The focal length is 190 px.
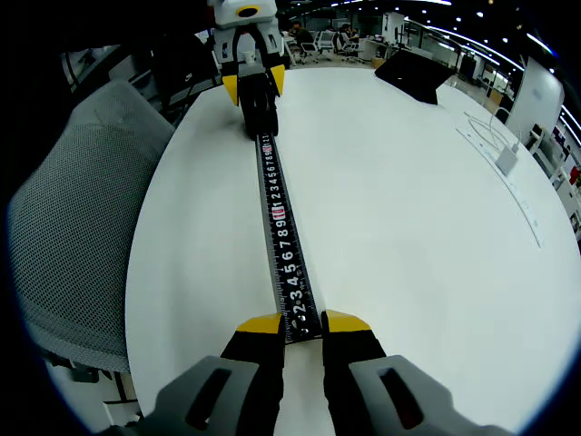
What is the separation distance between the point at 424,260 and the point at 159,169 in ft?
1.202

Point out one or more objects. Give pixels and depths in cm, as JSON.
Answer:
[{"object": "blade", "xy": [279, 219], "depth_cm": 16.4}, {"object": "case", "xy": [258, 114], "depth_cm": 21.4}]

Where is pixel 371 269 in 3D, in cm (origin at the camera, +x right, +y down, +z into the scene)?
(5.9, 3.7, 14.4)

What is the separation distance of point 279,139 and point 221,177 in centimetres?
9.4

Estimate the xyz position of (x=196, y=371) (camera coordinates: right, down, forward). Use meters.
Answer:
(-0.035, 0.051, 0.045)

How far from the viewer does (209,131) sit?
0.930 ft

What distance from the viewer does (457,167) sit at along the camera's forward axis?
20.7 cm

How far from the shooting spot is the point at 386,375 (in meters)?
0.049

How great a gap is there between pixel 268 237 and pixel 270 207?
0.093 ft

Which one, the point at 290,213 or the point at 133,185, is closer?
the point at 290,213

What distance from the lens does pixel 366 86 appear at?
372 millimetres

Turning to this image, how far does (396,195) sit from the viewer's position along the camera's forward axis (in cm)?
18.2

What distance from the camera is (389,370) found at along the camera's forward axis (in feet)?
0.164

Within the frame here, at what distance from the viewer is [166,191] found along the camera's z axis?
8.27 inches

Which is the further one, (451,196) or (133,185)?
(133,185)

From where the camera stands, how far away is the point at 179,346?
114 millimetres

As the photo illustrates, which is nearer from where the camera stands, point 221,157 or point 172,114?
point 221,157

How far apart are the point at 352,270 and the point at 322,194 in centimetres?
7.9
